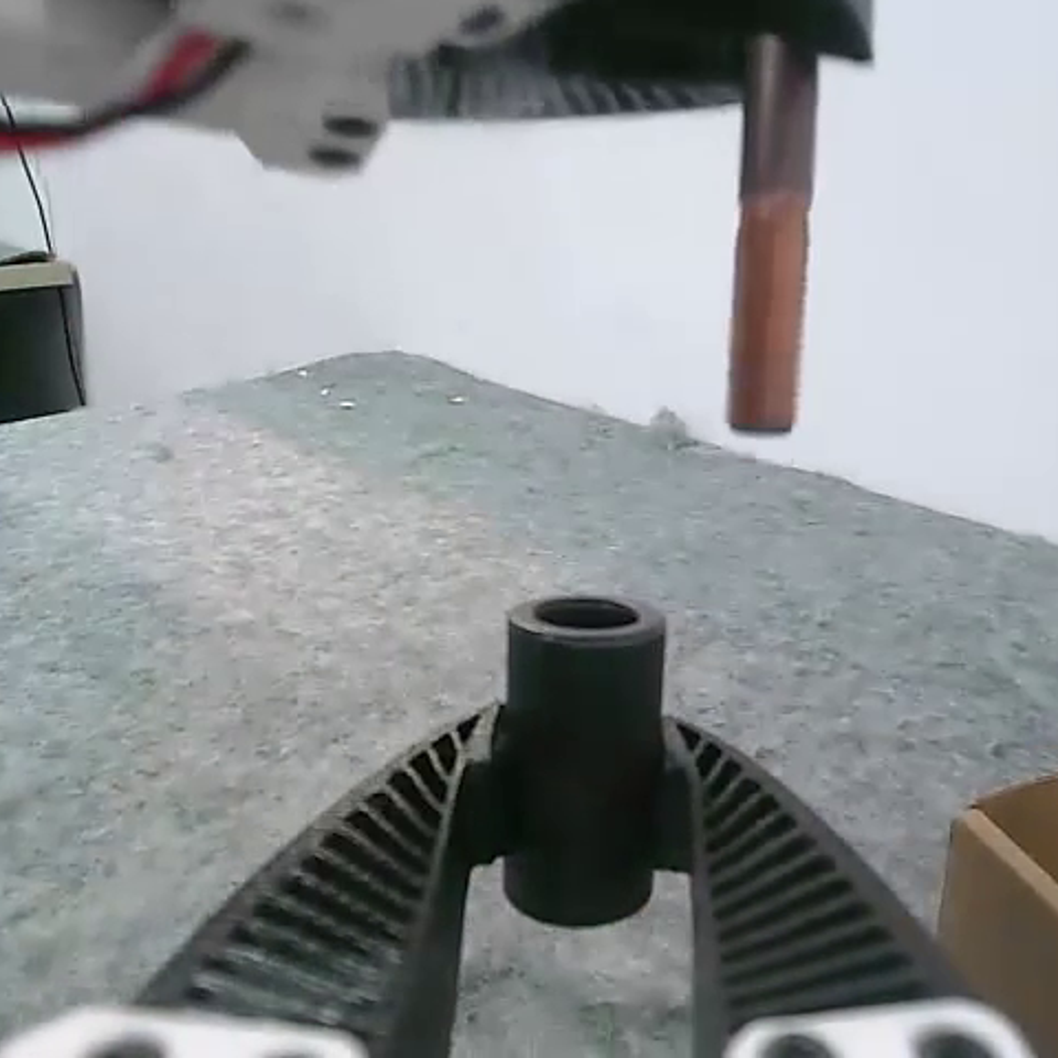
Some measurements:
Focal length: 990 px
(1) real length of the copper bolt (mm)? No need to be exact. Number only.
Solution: 48
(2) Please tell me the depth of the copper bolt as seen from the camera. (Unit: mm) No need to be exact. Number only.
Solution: 123
